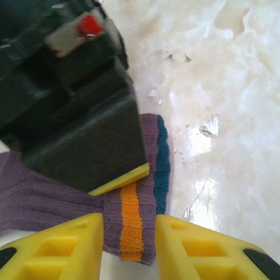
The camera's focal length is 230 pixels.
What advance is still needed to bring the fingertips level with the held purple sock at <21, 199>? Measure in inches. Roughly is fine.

about 3 in

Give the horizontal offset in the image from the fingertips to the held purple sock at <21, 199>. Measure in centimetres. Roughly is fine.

left by 8 cm

